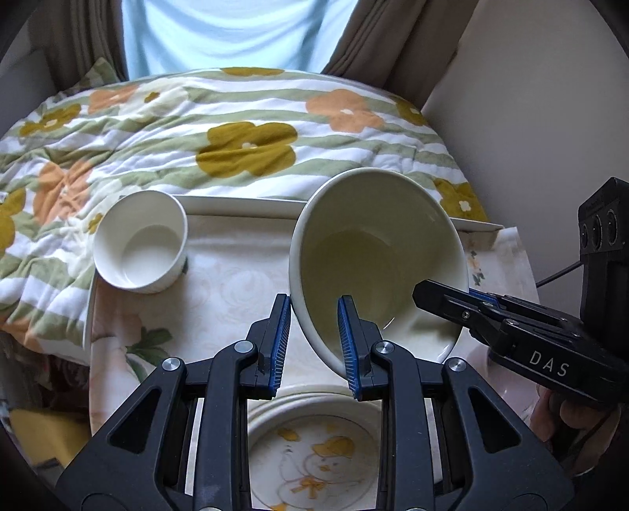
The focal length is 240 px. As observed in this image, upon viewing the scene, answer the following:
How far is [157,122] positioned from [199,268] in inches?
24.82

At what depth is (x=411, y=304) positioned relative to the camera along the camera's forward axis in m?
0.155

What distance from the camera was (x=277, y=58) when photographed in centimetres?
99.6

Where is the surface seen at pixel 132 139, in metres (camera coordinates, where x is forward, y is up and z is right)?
(0.521, 0.305, -0.545)

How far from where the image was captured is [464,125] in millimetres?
873

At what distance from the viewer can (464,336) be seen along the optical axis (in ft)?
0.920

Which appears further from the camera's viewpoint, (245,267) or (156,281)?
(245,267)

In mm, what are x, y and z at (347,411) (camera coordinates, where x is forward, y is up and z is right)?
(177, -152, 29)

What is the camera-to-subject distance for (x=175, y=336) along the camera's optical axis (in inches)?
7.93

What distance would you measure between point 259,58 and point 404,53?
2.477ft

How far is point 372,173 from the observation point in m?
0.131

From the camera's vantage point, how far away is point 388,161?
730 mm

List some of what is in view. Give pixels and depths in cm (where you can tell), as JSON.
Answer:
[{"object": "pale floral cloth", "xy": [220, 299], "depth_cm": 23.5}, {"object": "flowered quilt", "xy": [244, 130], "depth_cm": 61.0}, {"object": "small white bowl", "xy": [142, 244], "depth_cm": 23.2}, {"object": "duck drawing", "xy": [315, 456]}, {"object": "large cream bowl", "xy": [377, 252], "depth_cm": 16.5}]

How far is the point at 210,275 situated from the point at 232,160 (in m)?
0.410

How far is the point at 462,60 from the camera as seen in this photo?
0.766 m

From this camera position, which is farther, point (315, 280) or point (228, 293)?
point (228, 293)

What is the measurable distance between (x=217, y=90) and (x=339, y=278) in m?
0.850
